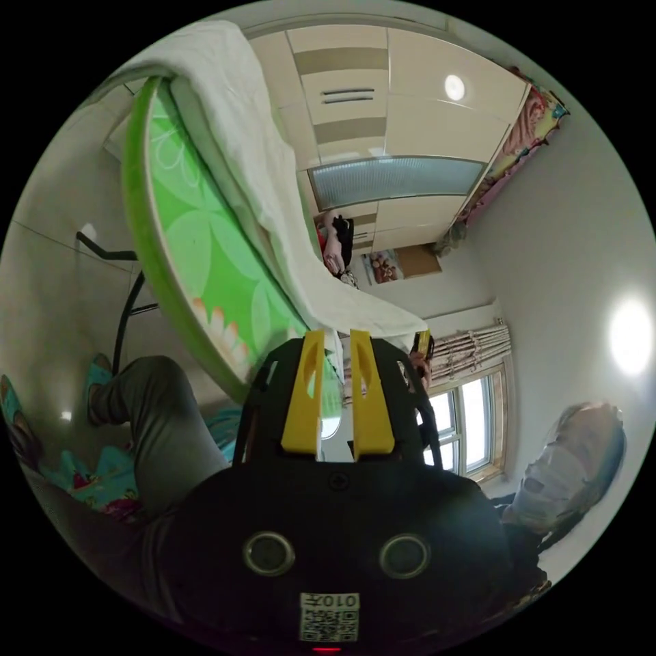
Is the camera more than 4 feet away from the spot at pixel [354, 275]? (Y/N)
Y
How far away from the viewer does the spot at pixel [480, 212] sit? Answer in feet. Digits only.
6
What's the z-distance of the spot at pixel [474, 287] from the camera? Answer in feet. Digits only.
9
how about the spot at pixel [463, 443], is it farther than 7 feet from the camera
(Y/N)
Y
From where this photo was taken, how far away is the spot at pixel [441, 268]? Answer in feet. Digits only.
9
